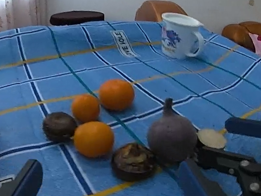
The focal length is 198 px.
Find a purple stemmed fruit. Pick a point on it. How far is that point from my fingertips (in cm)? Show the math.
Where the fingertips would meet: pixel (109, 160), depth: about 13.1 cm
Purple stemmed fruit: pixel (172, 138), depth: about 17.0 cm
Forward = object depth - fingertip depth = 17.0 - 13.1 = 3.9 cm
Right of the fingertips: about 5.7 cm
Down from the fingertips: about -0.8 cm
Straight-line distance = sqrt(forward^2 + right^2 + down^2) = sqrt(3.9^2 + 5.7^2 + (-0.8)^2) = 7.0 cm
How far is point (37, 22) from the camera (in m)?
2.100
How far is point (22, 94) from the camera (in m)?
0.283
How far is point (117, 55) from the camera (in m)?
0.432
